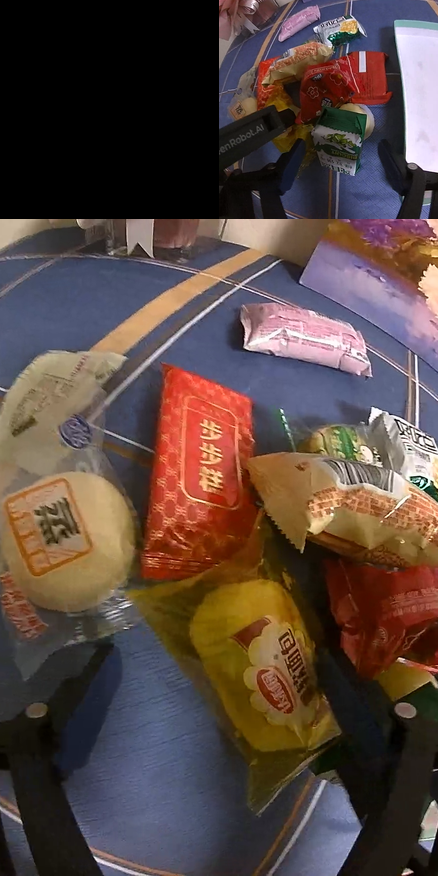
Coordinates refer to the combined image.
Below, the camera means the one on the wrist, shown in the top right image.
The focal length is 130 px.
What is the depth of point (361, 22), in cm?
20.1
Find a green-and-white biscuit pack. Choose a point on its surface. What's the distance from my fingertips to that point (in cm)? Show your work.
Where the fingertips would meet: pixel (341, 140), depth ≈ 12.9 cm
Green-and-white biscuit pack: pixel (338, 144), depth ≈ 10.0 cm
Ahead = object depth - fingertip depth = 10.0 - 12.9 = -2.9 cm
Right of the fingertips ≈ -0.2 cm
Down from the fingertips ≈ -0.4 cm
Distance = √(ahead² + right² + down²) = √((-2.9)² + (-0.2)² + (-0.4)²) = 2.9 cm
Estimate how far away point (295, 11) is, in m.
0.300
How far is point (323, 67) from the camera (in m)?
0.123
